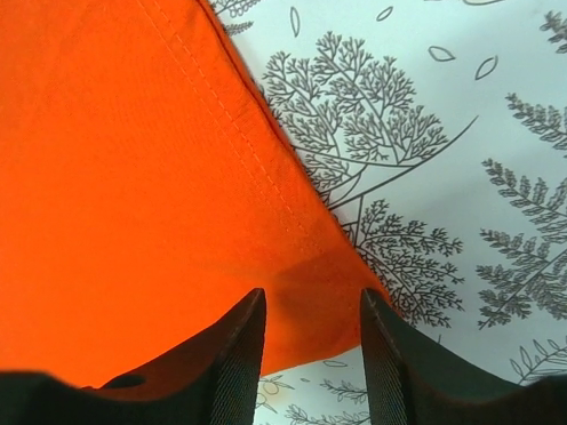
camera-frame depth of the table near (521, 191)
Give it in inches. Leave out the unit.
5
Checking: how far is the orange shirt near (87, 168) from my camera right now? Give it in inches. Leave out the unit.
7
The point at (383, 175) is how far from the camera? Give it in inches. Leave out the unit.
5
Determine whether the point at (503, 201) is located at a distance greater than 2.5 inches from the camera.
Yes.
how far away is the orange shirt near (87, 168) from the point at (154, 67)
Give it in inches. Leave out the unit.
2
